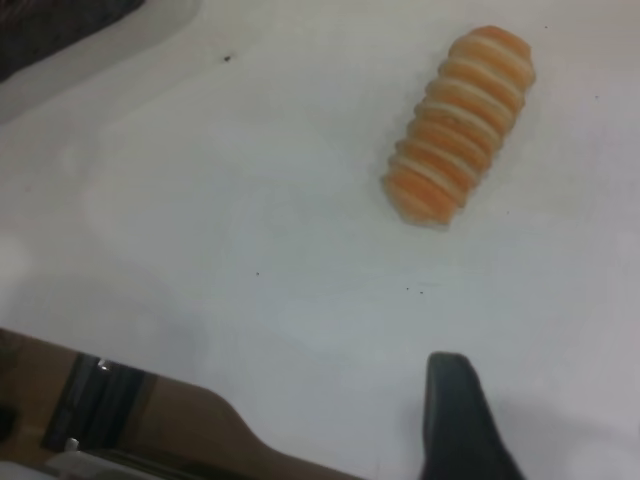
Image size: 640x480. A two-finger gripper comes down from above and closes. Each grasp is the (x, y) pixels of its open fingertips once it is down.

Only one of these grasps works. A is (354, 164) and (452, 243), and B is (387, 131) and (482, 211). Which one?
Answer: B

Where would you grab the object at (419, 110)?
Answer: [[403, 104], [513, 158]]

